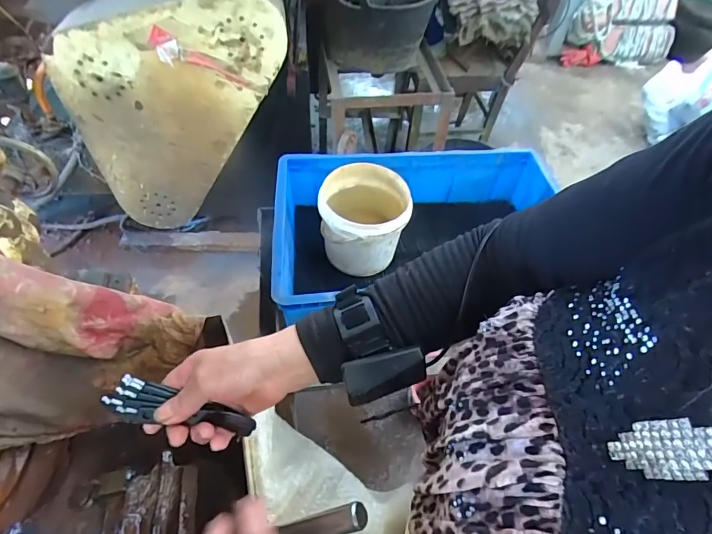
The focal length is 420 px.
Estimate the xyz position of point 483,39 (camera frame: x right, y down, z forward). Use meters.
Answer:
(0.542, -0.963, 1.775)

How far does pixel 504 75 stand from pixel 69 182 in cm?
183.6

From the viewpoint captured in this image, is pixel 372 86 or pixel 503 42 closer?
pixel 503 42

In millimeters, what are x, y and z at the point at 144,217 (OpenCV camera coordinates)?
(-723, -168, 1431)

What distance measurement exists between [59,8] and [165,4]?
1.424 feet

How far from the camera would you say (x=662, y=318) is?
190mm

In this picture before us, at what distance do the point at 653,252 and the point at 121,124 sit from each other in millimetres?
1270

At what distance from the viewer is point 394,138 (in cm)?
221.9

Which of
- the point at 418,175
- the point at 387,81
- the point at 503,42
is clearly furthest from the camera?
the point at 387,81

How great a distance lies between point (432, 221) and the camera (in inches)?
35.45

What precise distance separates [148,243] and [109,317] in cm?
123.1

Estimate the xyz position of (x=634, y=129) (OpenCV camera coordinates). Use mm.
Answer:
(1570, -777, 2359)

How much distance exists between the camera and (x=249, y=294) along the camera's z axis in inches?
59.70

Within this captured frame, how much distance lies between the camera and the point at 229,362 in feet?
1.135

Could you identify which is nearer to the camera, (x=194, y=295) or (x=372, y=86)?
(x=194, y=295)

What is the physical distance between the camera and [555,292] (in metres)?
0.274

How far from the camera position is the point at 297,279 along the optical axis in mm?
817

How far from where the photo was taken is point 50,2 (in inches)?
43.90

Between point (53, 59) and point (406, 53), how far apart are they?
1.021 metres

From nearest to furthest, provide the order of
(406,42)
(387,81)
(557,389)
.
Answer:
(557,389)
(406,42)
(387,81)

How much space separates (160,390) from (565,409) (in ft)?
1.094

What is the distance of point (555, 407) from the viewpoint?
0.214 metres

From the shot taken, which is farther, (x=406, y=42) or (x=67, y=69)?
(x=406, y=42)
